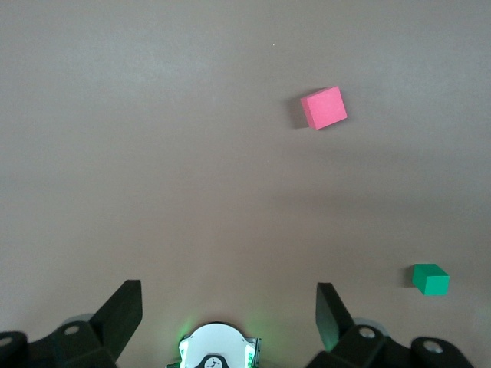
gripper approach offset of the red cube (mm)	380
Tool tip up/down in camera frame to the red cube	up
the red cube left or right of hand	right
